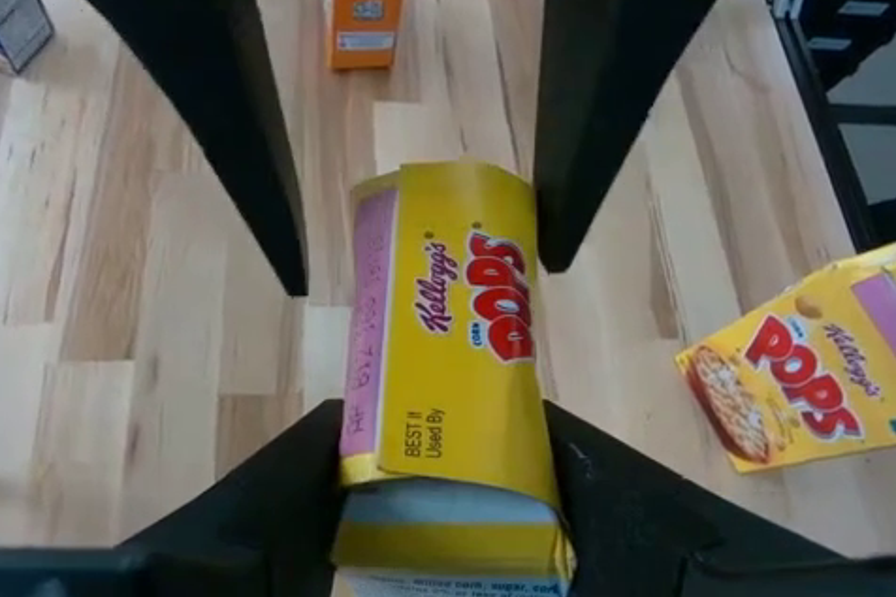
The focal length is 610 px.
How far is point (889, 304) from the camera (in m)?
0.236
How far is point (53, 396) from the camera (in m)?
0.310
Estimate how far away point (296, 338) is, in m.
0.336
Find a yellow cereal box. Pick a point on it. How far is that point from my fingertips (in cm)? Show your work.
Where the fingertips would meet: pixel (444, 430), depth: about 11.0 cm
Yellow cereal box: pixel (443, 338), depth: about 9.0 cm
Ahead = object depth - fingertip depth = 9.0 - 11.0 = -2.0 cm
Right of the fingertips: about -0.2 cm
Down from the fingertips: about -1.7 cm
Total distance = sqrt(ahead^2 + right^2 + down^2) = sqrt((-2.0)^2 + (-0.2)^2 + (-1.7)^2) = 2.6 cm
